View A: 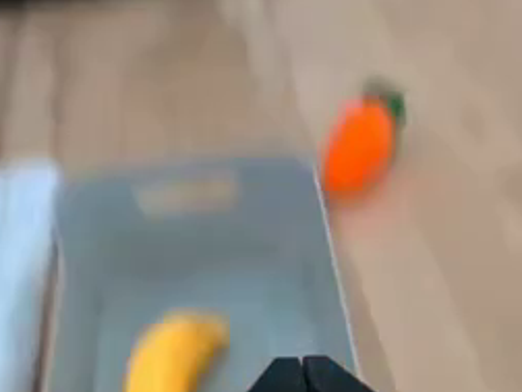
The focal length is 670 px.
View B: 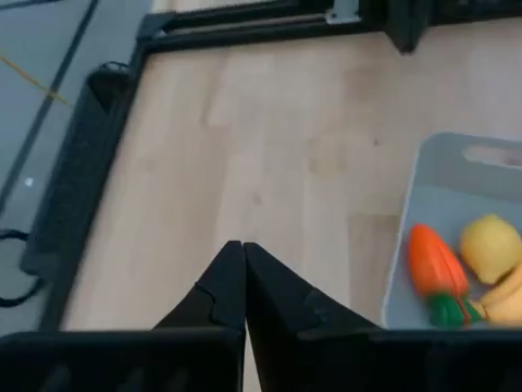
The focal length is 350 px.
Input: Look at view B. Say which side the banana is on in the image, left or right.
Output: right
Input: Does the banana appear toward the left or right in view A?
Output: left
